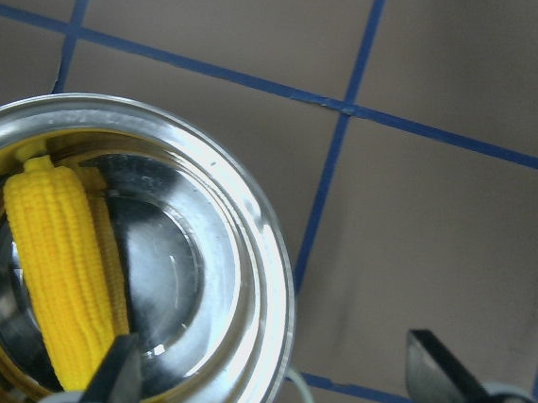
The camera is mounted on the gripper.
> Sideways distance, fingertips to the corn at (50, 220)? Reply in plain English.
13.9 cm left, more or less.
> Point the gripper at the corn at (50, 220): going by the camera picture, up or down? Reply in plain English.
Go up to aim at the corn at (50, 220).
